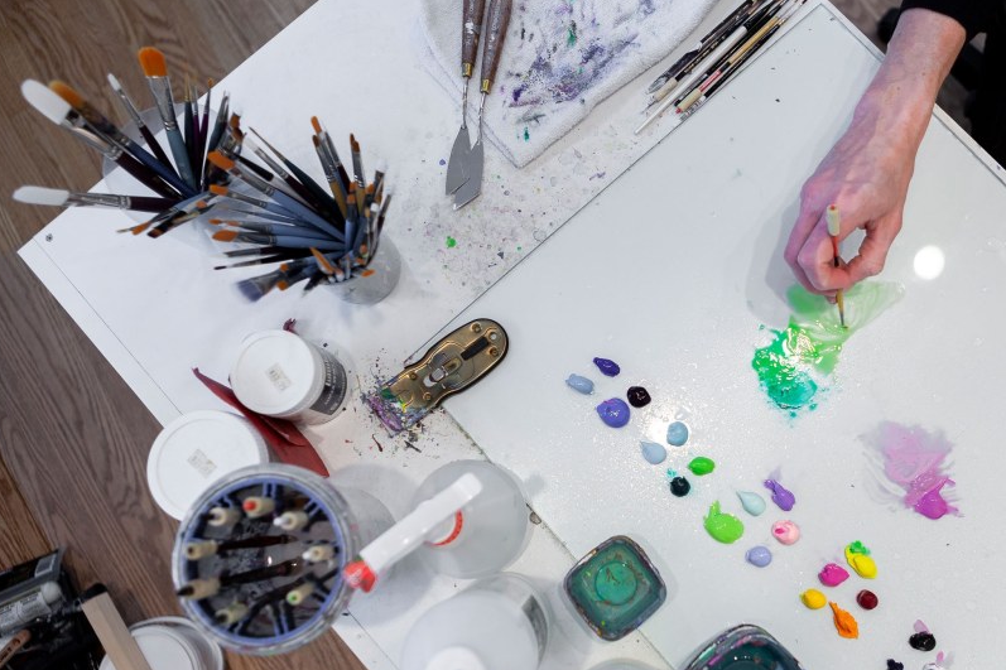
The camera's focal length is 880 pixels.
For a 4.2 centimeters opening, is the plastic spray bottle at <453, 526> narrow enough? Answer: No
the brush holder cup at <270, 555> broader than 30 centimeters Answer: No
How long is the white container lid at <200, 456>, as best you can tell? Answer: Around 8.7 centimeters, longest side.
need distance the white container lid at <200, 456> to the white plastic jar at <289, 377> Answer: Roughly 8.7 centimeters.
